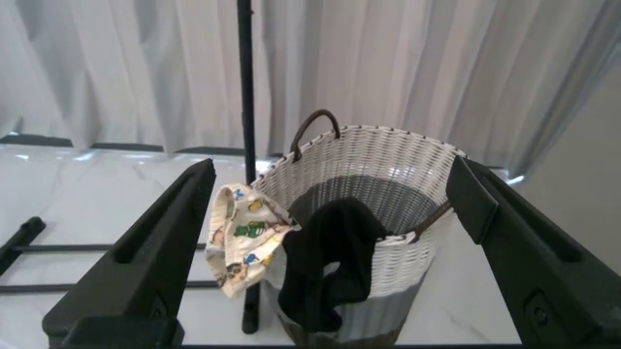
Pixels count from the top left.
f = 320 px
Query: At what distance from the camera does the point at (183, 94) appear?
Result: Around 131.0 cm.
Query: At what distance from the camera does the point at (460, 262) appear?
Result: Around 101.5 cm.
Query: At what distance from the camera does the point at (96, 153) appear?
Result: Around 134.9 cm.
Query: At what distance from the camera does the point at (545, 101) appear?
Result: Around 124.2 cm.
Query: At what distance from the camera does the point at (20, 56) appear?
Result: Around 118.5 cm.
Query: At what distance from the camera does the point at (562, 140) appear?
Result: Around 104.9 cm.
